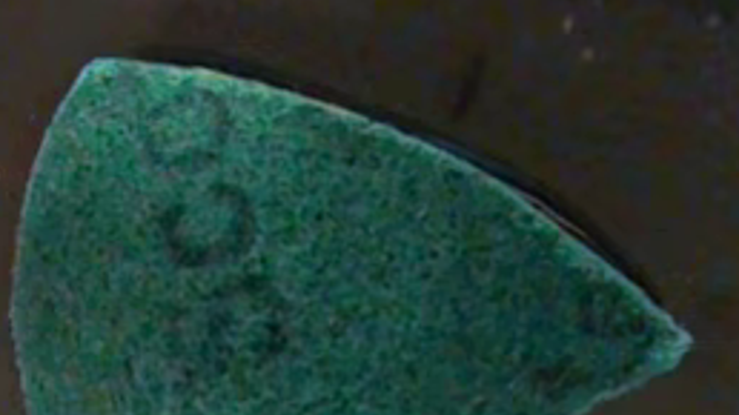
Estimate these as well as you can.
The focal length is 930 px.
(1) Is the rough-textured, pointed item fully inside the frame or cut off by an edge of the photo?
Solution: Cut off at the bottom
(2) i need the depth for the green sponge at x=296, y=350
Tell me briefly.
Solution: Relative to the camera, the green sponge at x=296, y=350 sits at a depth of 0.089 meters.
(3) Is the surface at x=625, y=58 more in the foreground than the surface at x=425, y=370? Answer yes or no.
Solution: no
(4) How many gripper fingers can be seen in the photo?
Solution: None
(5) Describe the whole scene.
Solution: A teal-green, speckled, rough-looking piece with a curved left side and a pointed right end fills much of the view. It has faint dark ring marks near its upper left. Behind it is a dark brown background with a few small pale specks at the top right.
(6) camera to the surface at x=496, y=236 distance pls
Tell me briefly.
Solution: Along the camera's viewing axis, the surface at x=496, y=236 is 0.095 meters out.
